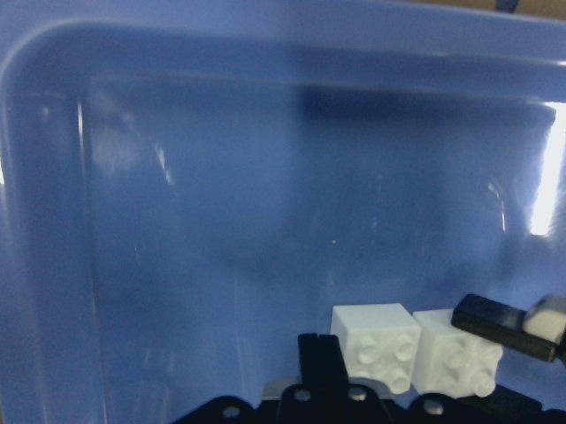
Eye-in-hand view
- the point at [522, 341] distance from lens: 0.150 metres
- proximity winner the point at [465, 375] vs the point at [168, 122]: the point at [168, 122]
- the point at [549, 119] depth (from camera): 0.173 metres
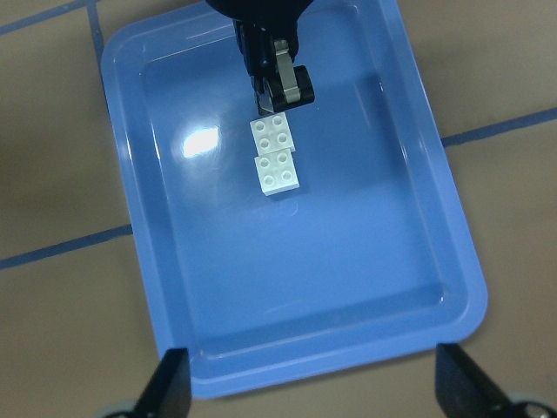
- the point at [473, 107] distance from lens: 0.354 metres
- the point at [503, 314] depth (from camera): 0.332 metres
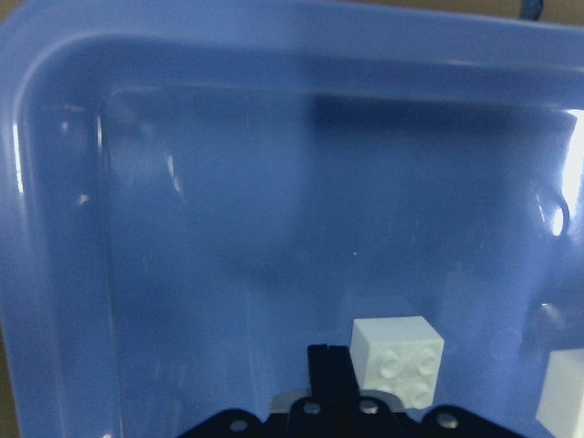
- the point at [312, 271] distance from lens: 0.170 metres
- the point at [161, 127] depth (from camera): 0.143 metres
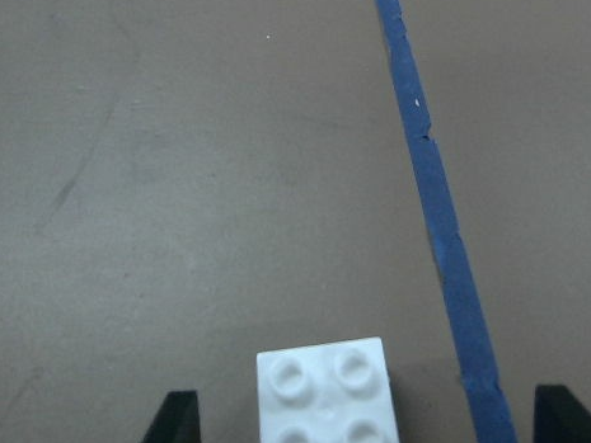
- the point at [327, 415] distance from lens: 0.142 metres
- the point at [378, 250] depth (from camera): 0.184 metres
